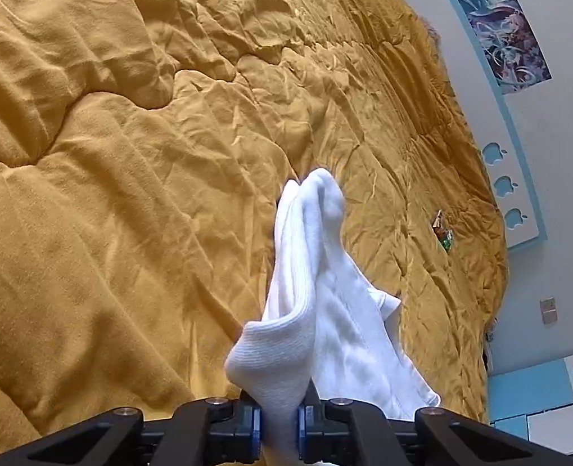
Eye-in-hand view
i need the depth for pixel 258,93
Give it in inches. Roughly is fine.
I'd say 14 in.
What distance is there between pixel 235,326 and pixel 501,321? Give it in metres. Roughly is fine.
Best guess: 2.31 m.
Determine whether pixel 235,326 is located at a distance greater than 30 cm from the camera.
No
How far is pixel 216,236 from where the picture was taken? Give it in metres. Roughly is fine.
0.23 m from the camera.
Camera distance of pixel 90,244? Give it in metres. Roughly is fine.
0.15 m, roughly.
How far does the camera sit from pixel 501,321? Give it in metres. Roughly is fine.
That's 2.11 m.
